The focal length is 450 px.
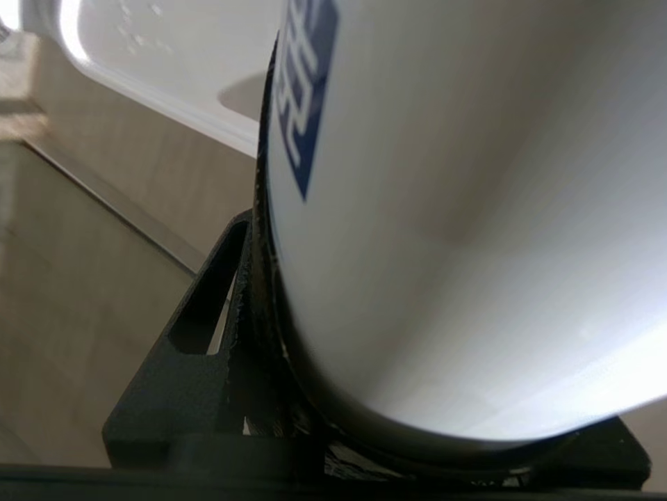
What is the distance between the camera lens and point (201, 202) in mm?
667

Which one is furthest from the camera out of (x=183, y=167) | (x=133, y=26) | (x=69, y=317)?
(x=69, y=317)

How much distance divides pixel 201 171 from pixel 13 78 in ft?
1.281

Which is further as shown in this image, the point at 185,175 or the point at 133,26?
the point at 185,175

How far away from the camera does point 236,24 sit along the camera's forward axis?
0.752ft

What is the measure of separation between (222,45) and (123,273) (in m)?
0.622

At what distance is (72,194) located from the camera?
29.15 inches

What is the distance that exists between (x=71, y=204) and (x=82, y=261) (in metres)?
0.106

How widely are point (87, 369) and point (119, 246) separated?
1.014 ft

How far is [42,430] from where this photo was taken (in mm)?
997

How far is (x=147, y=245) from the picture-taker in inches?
28.07

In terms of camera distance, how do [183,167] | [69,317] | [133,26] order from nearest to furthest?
[133,26], [183,167], [69,317]

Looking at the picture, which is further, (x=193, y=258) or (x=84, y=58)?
(x=193, y=258)

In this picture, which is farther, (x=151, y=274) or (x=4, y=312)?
(x=4, y=312)

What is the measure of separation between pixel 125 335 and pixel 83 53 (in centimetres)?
65.3

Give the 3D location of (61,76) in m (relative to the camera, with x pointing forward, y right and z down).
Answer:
(0.711, -0.453, -0.288)

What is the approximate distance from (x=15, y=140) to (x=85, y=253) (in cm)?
21.8

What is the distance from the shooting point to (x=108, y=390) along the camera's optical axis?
866mm

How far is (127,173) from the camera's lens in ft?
2.317

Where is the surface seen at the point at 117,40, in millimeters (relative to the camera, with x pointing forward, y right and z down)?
(249, -125, -122)

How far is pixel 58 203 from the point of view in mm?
760

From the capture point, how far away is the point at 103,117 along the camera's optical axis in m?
0.695

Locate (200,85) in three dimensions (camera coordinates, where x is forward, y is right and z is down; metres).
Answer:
(0.247, -0.076, -0.093)
